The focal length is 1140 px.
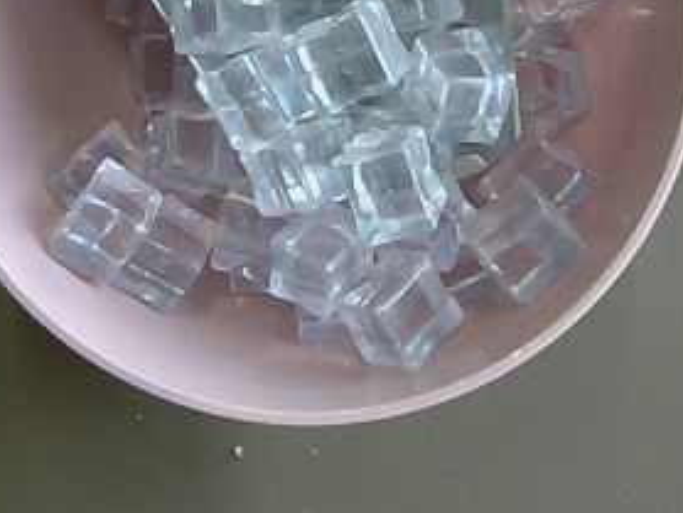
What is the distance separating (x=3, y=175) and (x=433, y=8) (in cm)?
12.4

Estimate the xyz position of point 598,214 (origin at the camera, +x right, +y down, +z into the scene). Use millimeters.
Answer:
(69, -11, 306)

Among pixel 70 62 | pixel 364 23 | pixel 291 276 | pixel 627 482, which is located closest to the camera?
pixel 364 23

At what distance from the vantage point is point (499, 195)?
310 mm

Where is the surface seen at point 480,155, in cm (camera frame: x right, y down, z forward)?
(3.7, -2.7, 29.9)

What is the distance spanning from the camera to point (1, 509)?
39.1 centimetres

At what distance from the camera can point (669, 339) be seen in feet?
1.261

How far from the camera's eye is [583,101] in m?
0.333

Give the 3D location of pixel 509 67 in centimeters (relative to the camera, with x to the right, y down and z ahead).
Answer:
(4.3, -4.8, 28.5)

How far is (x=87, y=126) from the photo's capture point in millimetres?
348

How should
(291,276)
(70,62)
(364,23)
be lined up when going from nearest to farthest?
(364,23) → (291,276) → (70,62)

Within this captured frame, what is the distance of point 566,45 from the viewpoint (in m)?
0.335

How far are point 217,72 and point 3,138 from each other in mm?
66

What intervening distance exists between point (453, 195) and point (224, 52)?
72mm

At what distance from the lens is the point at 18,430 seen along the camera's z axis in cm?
38.9

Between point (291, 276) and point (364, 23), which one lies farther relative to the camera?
point (291, 276)

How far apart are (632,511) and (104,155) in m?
0.209

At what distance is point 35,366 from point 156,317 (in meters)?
0.084

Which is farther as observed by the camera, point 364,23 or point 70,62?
point 70,62

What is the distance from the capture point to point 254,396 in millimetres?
298

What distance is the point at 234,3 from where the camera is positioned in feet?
0.945

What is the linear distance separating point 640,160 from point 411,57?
0.217ft

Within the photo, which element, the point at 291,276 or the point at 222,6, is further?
the point at 291,276
